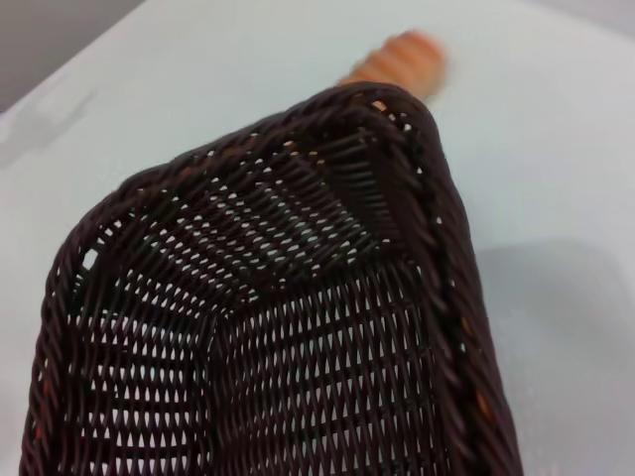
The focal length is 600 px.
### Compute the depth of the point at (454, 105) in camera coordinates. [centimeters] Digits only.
46.9

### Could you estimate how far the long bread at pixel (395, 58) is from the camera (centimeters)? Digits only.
45.8

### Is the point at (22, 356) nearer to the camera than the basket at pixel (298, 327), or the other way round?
basket at pixel (298, 327)

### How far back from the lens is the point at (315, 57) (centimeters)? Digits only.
55.5

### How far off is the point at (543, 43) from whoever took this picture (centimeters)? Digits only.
47.6

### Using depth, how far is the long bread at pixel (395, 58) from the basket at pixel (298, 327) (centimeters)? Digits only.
21.8

